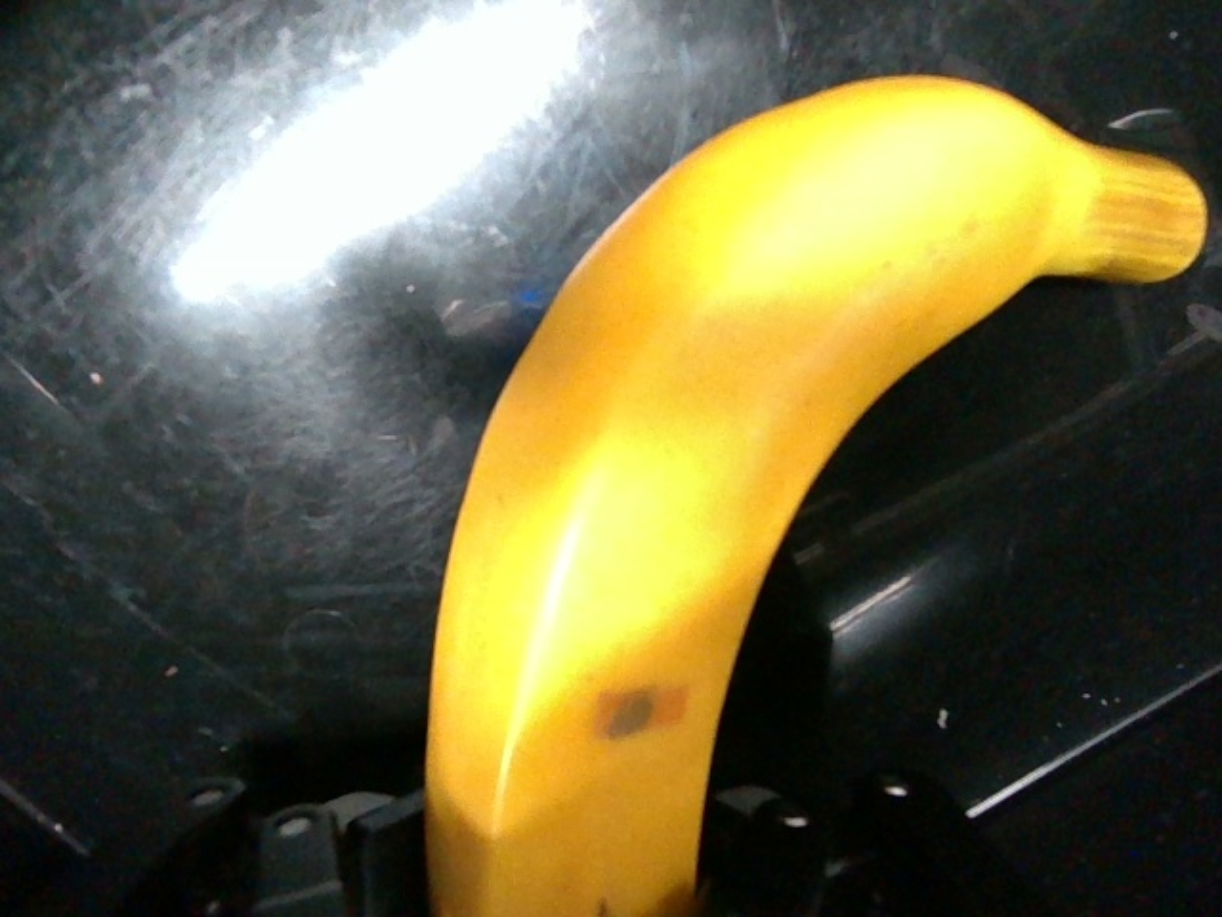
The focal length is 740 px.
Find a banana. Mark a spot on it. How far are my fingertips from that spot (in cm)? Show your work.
Where the fingertips would meet: at (570, 746), depth ~ 16.4 cm
Banana: at (669, 478), depth ~ 8.6 cm
Ahead = object depth - fingertip depth = 8.6 - 16.4 = -7.8 cm
Right of the fingertips ~ 1.6 cm
Down from the fingertips ~ -6.1 cm
Distance = sqrt(ahead**2 + right**2 + down**2) = sqrt((-7.8)**2 + 1.6**2 + (-6.1)**2) = 10.0 cm
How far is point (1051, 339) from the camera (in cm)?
12.5
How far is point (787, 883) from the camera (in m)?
0.089
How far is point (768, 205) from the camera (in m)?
0.085
